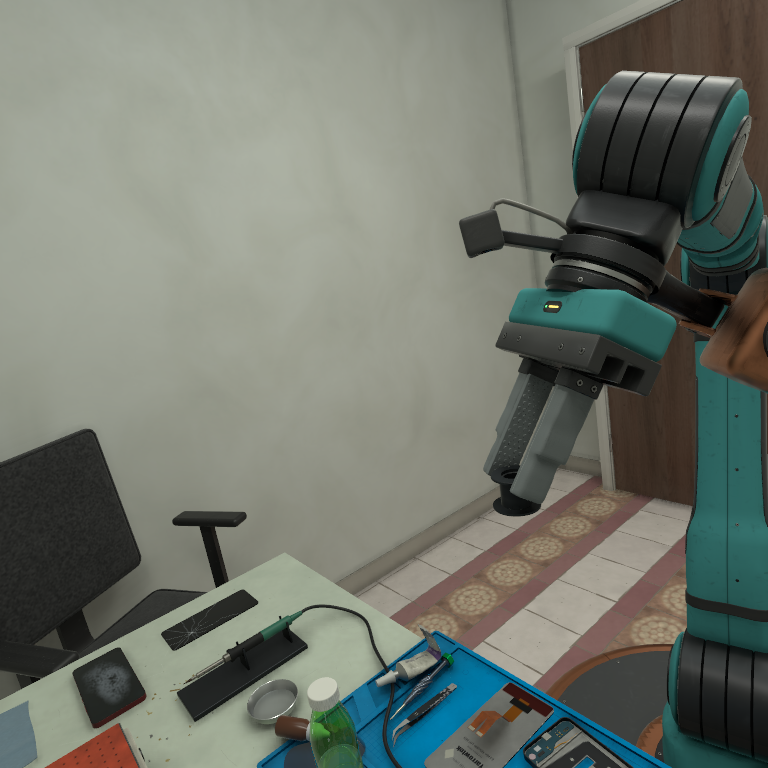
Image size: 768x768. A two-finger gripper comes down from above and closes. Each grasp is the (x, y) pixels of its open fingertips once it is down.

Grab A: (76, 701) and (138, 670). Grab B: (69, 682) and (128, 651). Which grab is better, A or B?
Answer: A

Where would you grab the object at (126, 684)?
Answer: [[76, 703], [138, 669]]

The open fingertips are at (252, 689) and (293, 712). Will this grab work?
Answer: No

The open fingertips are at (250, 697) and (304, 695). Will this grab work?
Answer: Yes

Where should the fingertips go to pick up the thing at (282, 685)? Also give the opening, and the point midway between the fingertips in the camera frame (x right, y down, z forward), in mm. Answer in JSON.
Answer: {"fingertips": [[242, 714], [300, 685]], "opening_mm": 84, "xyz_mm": [-156, 439, 759]}

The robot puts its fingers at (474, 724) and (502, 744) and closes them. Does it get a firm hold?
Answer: Yes

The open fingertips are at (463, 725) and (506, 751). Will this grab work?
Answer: Yes

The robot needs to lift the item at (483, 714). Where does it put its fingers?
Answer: [[466, 758], [506, 711]]

